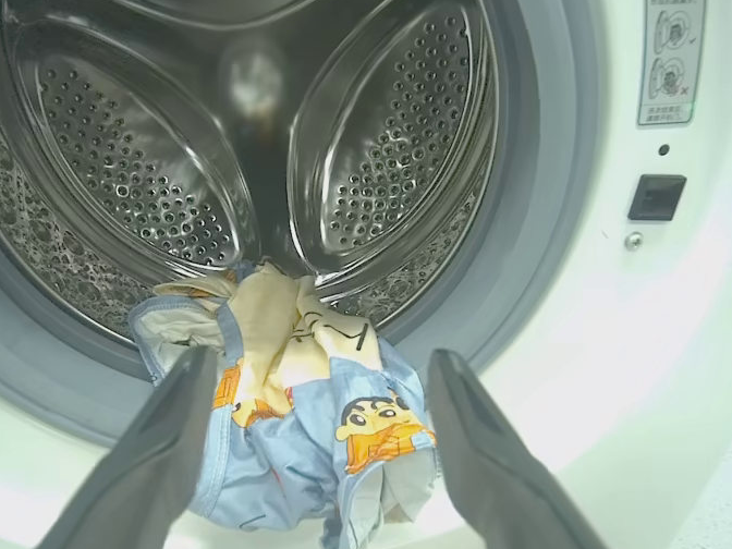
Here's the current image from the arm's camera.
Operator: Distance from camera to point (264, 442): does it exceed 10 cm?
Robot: yes
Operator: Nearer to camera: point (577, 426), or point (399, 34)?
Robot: point (577, 426)
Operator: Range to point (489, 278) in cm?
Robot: 28.0 cm
